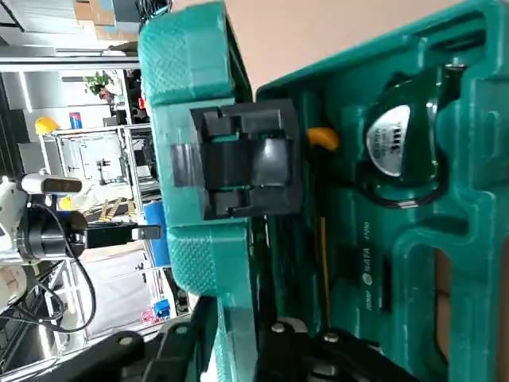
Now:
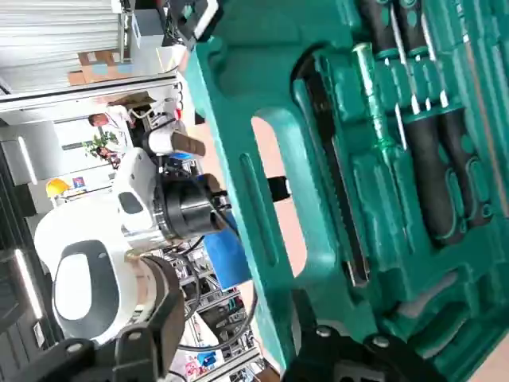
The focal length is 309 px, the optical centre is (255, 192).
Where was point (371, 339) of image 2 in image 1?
on the gripper
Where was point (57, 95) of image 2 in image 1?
[31, 63]
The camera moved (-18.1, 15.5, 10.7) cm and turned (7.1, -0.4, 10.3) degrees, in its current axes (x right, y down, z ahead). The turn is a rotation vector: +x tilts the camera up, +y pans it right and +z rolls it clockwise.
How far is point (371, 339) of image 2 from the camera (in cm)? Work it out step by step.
Same point in image 1: it moves with the camera, so can't triangulate
Depth ≈ 10.0 cm
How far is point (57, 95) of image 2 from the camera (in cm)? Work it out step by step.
Same point in image 1: (31, 63)
Lens distortion: small
Corrected for the turn = (31, 63) rotated by (-7.1, 0.4, -10.3) degrees = (27, 146)
Parallax in y = 146 - 95 = 51 px
Pixels from centre = 146 - 192 = -46 px
Depth = (focal length × move down - pixels from centre × move ahead) / parallax = (309 × 15.5 - (-46) × 10.7) / 51 = (4789.5 - (-492.2)) / 51 = 5281.7 / 51 = 103.6 cm
